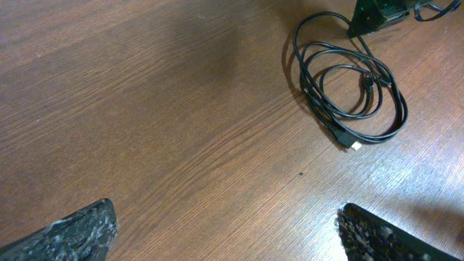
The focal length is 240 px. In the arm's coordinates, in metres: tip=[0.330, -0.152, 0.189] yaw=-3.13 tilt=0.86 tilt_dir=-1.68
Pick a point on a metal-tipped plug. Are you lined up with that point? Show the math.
Metal-tipped plug: pixel (354, 146)
Where the gripper would land if lowered vertically: (206, 224)
Error right in the picture ≈ 0.217 m
Error up in the picture ≈ 0.111 m
Picture right, in the arm's axes = (cos(yaw), sin(yaw)) = (cos(-3.13), sin(-3.13)) = (-1.000, -0.012)
Picture up, in the arm's axes = (-sin(yaw), cos(yaw)) = (0.012, -1.000)
Move = error right · picture right + error up · picture up = 0.217 · (-1.000, -0.012) + 0.111 · (0.012, -1.000) = (-0.216, -0.114) m
Target = tip + move = (0.330, -0.152) + (-0.216, -0.114) = (0.114, -0.266) m
Length of the move = √((-0.216)² + (-0.114)²) = 0.244 m
Lined up (within 0.02 m)? 0.244 ≥ 0.02, so no
